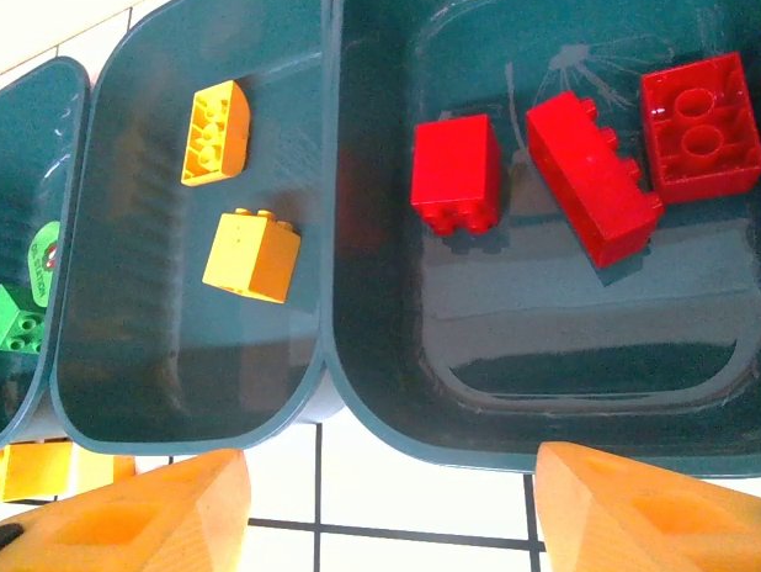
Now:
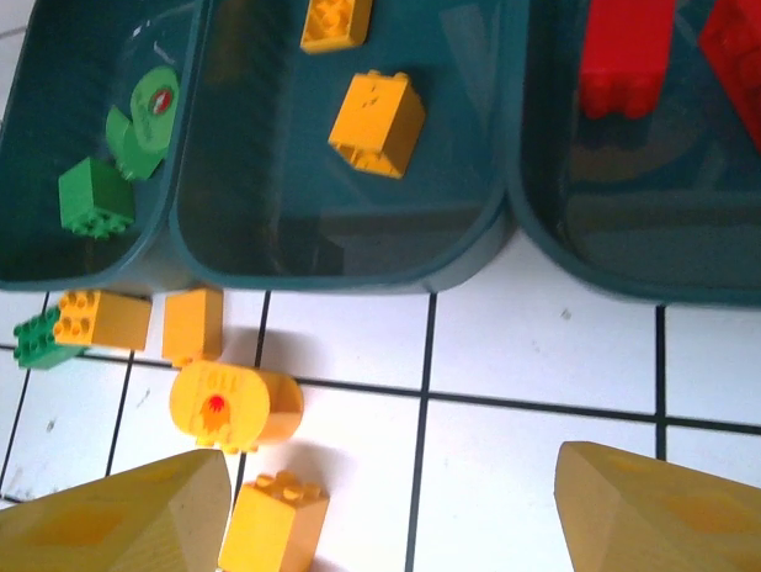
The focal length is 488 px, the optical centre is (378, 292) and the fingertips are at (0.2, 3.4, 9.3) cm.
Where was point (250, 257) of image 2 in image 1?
[147, 398]
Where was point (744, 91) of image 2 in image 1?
[569, 203]
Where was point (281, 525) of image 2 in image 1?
out of view
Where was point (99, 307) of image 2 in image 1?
[9, 462]
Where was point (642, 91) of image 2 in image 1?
[472, 214]
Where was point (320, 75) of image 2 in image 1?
[209, 203]
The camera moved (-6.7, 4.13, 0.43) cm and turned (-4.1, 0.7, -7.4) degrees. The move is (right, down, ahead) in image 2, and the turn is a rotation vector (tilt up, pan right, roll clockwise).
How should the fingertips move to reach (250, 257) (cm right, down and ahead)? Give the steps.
In image 1: (147, 398)
Lens distortion: small
Without the rotation = (147, 398) rotated by (4.1, -0.7, 7.4) degrees = (133, 332)
Disparity in x = 133 - 250 = -117 px
Pixels from centre = 133 - 378 = -245 px
Depth = (focal length * move right - pixels from centre * move ahead) / disparity = (488 * (-6.7) - (-245) * 0.43) / (-117) = (-3269.6 - (-105.35)) / (-117) = -3164.25 / (-117) = 27.0 cm
Right of the camera = (x - centre x) * depth / focal length = (250 - 378) * 27.0 / 488 = -7.1 cm
Down from the camera = (y - centre y) * depth / focal length = (257 - 292) * 27.0 / 488 = -1.9 cm
Offset = (right, down, depth) - fingertips = (-7.1, -1.9, 27.0) - (0.2, 3.4, 9.3) = (-7.3, -5.3, 17.7) cm
Between the fingers? no
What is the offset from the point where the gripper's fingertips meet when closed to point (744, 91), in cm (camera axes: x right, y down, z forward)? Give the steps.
In image 1: (569, 203)
Lens distortion: small
Without the rotation = (569, 203) rotated by (4.1, -0.7, 7.4) degrees = (577, 192)
Disparity in x = 577 - 744 = -167 px
Pixels from centre = 577 - 378 = 199 px
Depth = (focal length * move right - pixels from centre * move ahead) / disparity = (488 * (-6.7) - 199 * 0.43) / (-167) = (-3269.6 - 85.57) / (-167) = -3355.17 / (-167) = 20.1 cm
Right of the camera: about 15.3 cm
Down from the camera: about -8.4 cm
Offset = (right, down, depth) - fingertips = (15.3, -8.4, 20.1) - (0.2, 3.4, 9.3) = (15.1, -11.8, 10.8) cm
Between the fingers? no
